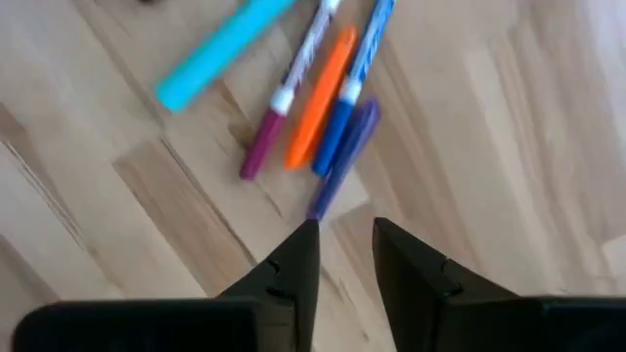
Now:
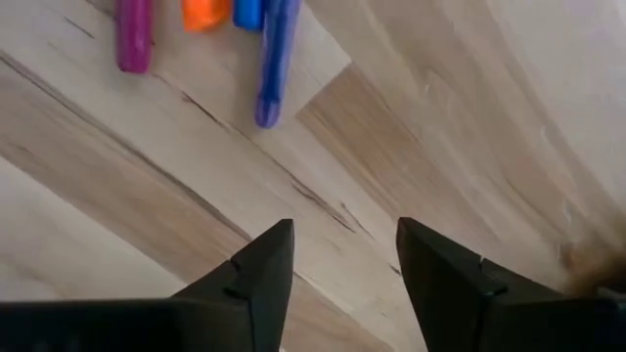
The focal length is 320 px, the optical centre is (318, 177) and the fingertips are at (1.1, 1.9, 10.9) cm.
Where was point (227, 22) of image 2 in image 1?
[306, 167]
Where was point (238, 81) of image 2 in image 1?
[300, 196]
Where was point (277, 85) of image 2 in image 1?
[324, 206]
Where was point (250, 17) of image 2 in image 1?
[323, 169]
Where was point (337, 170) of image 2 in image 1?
[344, 259]
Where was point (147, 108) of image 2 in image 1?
[241, 197]
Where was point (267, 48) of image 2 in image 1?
[325, 186]
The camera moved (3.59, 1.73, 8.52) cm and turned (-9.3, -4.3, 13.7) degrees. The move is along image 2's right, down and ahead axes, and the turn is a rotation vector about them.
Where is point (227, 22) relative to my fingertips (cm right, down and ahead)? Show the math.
In image 1: (306, 167)
Lens distortion: small
With the camera's turn undone = (306, 167) rotated by (9.3, 4.3, -13.7) degrees = (322, 115)
Parallax in x = 322 − 227 = 95 px
Pixels from centre = 322 − 318 = 4 px
Depth = (focal length × move right − pixels from centre × move ahead) / parallax = (320 × 3.59 − 4 × 8.52) / 95 = (1148.8 − 34.08) / 95 = 1114.72 / 95 = 11.7 cm
Right of the camera = (x − centre x) × depth / focal length = (227 − 318) × 11.7 / 320 = -3.3 cm
Down from the camera = (y − centre y) × depth / focal length = (22 − 177) × 11.7 / 320 = -5.7 cm
From the fingertips = (right, down, depth) − fingertips = (-3.3, -5.7, 11.7) − (1.1, 1.9, 10.9) = (-4.4, -7.6, 0.8) cm
Between the fingers? no
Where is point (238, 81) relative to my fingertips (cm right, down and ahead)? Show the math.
In image 1: (300, 196)
Lens distortion: small
With the camera's turn undone = (300, 196) rotated by (9.3, 4.3, -13.7) degrees = (323, 145)
Parallax in x = 323 − 238 = 85 px
Pixels from centre = 323 − 318 = 5 px
Depth = (focal length × move right − pixels from centre × move ahead) / parallax = (320 × 3.59 − 5 × 8.52) / 85 = (1148.8 − 42.6) / 85 = 1106.2 / 85 = 13.0 cm
Right of the camera = (x − centre x) × depth / focal length = (238 − 318) × 13.0 / 320 = -3.2 cm
Down from the camera = (y − centre y) × depth / focal length = (81 − 177) × 13.0 / 320 = -3.9 cm
From the fingertips = (right, down, depth) − fingertips = (-3.2, -3.9, 13.0) − (1.1, 1.9, 10.9) = (-4.3, -5.8, 2.1) cm
Between the fingers? no
